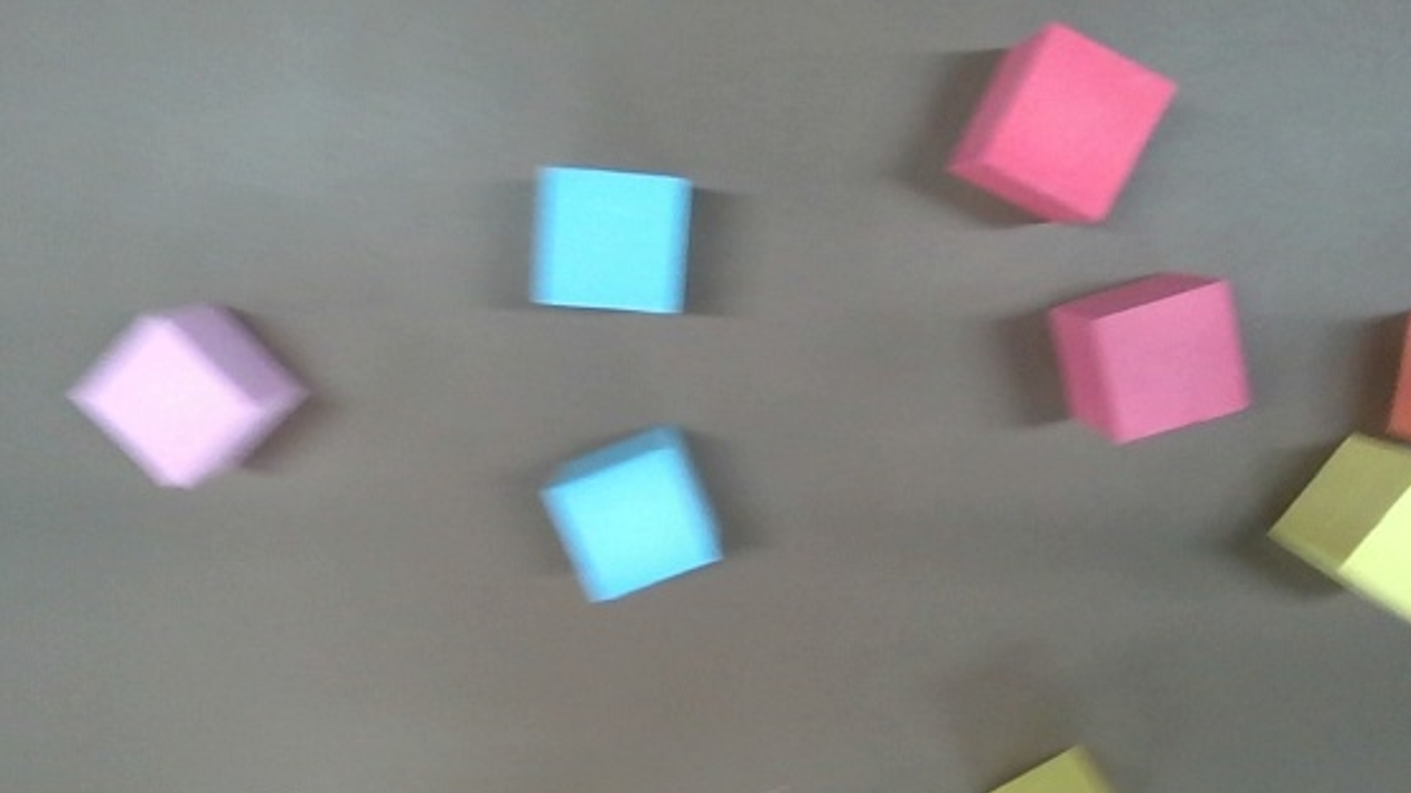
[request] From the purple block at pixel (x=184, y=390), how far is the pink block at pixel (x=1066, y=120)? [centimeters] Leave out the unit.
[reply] 41.6
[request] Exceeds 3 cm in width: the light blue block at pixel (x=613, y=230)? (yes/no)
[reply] yes
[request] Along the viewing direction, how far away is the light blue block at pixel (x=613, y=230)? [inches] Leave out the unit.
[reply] 17.2
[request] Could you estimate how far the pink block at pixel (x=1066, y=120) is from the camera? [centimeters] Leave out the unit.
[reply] 41.8
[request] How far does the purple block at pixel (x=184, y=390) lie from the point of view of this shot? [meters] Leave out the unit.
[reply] 0.464
